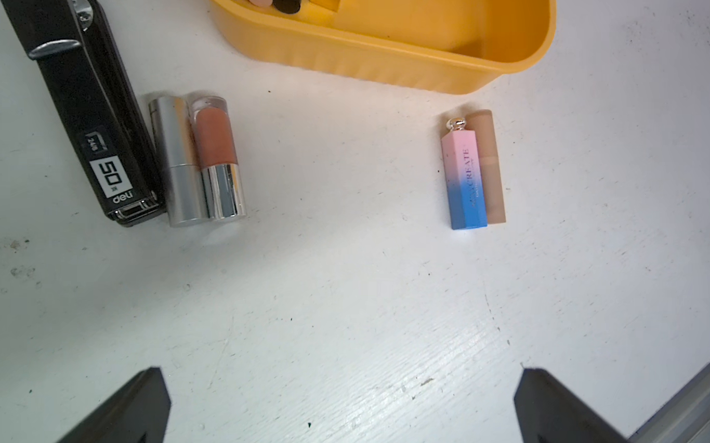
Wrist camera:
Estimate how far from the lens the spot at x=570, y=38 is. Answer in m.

0.321m.

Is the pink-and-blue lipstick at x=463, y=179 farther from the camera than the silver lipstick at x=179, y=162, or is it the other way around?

That would be the pink-and-blue lipstick.

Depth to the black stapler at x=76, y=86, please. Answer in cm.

It's 17.6cm away.

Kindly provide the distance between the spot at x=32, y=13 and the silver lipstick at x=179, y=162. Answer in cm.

Close to 9.4cm.

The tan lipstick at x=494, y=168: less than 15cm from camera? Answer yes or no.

No.

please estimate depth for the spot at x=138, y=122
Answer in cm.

The depth is 21.8cm.

